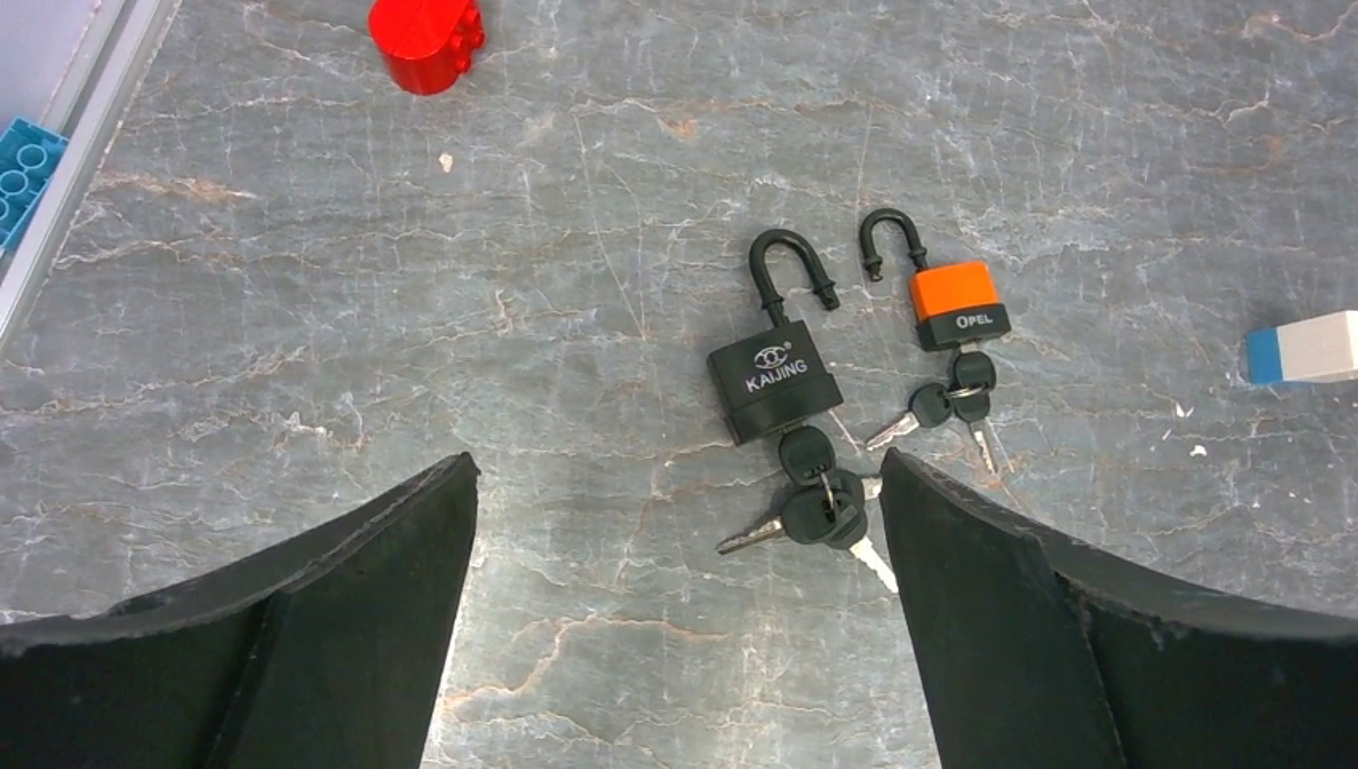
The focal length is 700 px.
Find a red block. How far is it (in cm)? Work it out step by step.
Pixel: (426, 32)
Endpoints: (377, 47), (479, 47)
Apparent size = 479 - 377 = 102 px
True size ≈ 5.2 cm
Distance = focal length * true size / apparent size = 700 * 5.2 / 102 = 35.7 cm
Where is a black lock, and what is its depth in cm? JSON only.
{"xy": [775, 383], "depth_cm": 33.7}
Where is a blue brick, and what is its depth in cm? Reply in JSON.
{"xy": [36, 148], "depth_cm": 34.9}
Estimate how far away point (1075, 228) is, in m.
0.41
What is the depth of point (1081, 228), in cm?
41.1
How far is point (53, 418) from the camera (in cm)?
30.9
